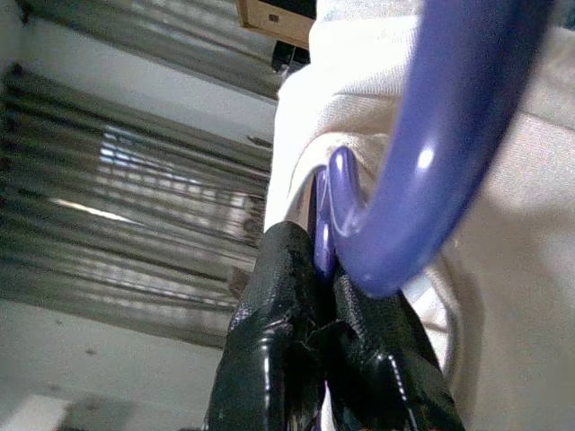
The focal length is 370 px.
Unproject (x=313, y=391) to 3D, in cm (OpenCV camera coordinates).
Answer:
(0.4, 2.8, 5.8)

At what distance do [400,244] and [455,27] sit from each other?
0.034m

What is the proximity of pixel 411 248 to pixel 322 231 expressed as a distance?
0.064 feet

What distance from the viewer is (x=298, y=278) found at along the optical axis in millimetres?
68

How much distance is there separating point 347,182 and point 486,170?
25 mm

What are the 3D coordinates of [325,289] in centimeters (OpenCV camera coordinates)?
(0.7, 1.5, 7.2)

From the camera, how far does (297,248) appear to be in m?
0.076

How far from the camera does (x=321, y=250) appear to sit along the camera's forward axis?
0.243ft

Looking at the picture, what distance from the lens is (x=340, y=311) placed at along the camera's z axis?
0.067m

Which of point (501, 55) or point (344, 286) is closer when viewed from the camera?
point (501, 55)

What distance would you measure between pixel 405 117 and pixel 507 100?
0.048ft

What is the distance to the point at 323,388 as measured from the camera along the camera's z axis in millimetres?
62

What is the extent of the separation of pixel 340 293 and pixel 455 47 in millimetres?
44

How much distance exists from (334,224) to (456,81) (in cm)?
3.2

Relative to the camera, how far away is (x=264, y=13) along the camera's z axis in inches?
33.24

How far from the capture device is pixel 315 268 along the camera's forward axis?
0.073 m

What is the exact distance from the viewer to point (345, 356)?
0.062 meters

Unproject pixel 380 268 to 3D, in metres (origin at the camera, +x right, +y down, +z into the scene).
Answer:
(0.017, 0.010, 0.066)

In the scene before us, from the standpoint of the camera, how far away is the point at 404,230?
0.062 m
